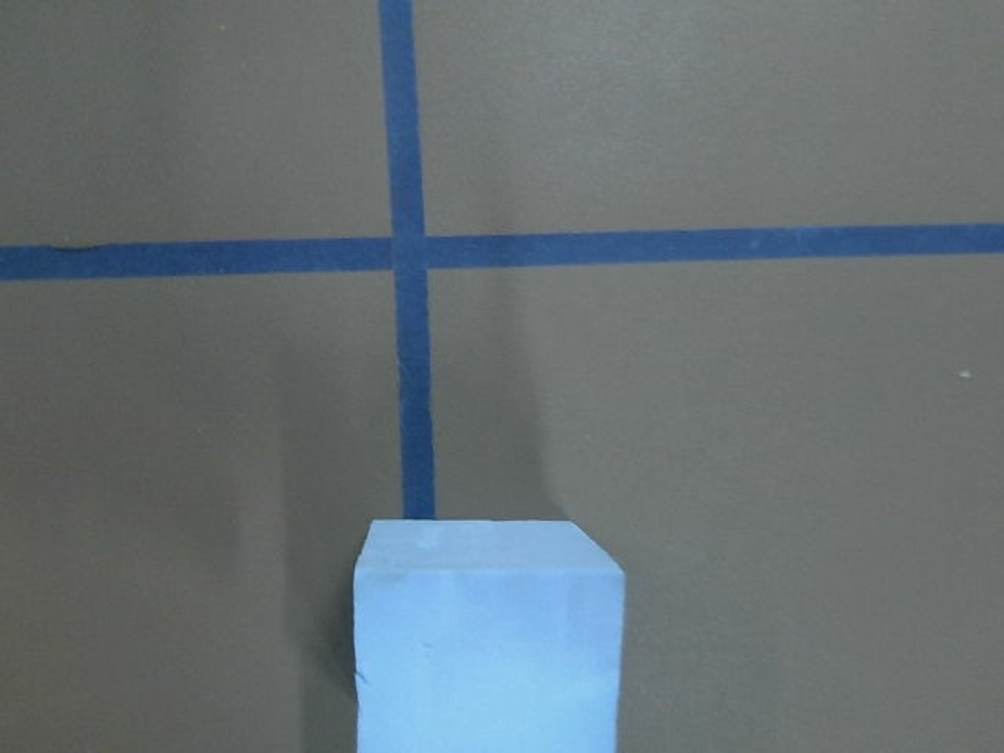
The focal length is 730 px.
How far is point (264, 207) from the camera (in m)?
0.215
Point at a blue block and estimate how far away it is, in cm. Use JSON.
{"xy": [490, 623], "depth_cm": 16.2}
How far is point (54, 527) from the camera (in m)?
0.210
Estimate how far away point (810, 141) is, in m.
0.232
